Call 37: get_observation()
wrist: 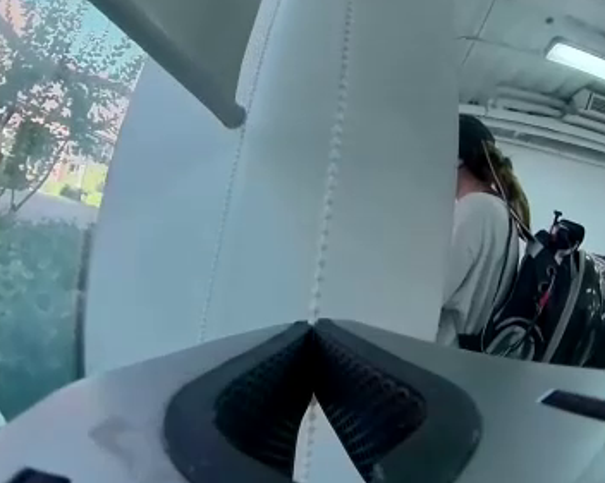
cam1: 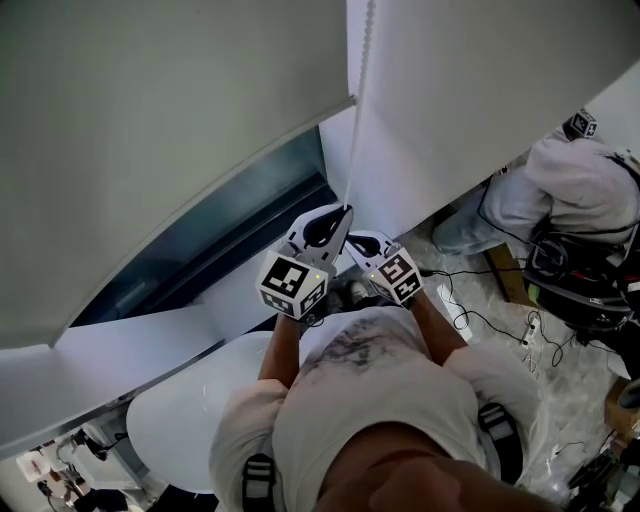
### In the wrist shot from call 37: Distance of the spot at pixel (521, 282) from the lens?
Around 1.5 ft.

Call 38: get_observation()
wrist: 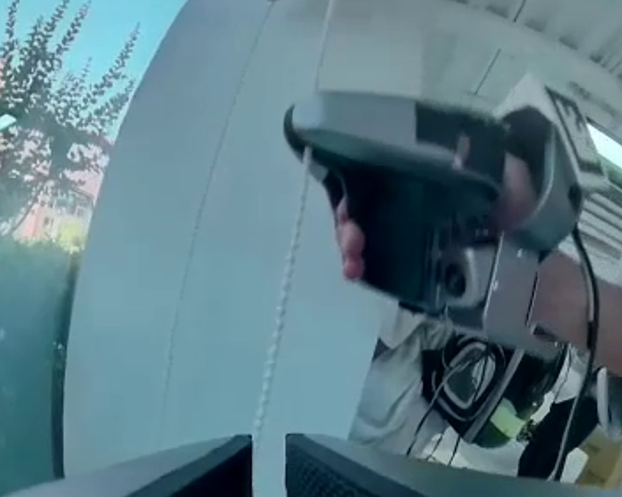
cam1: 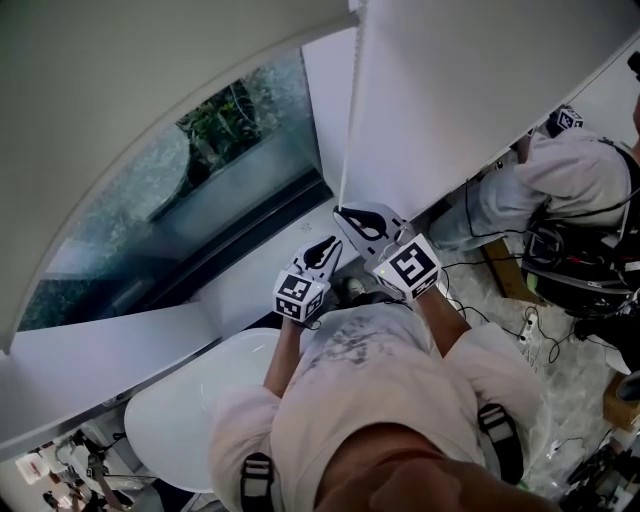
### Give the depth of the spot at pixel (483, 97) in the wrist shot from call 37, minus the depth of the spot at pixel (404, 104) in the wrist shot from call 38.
6.2 ft.

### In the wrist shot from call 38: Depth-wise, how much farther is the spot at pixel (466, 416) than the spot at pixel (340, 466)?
Around 1.4 ft.

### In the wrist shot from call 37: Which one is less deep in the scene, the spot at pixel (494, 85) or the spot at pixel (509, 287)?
The spot at pixel (509, 287).

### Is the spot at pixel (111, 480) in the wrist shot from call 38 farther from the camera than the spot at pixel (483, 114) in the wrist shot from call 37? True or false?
False.

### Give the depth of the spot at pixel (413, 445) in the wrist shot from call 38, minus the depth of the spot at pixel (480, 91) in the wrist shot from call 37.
-4.5 ft.

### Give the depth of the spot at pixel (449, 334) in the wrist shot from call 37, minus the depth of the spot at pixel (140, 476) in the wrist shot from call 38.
1.7 ft.

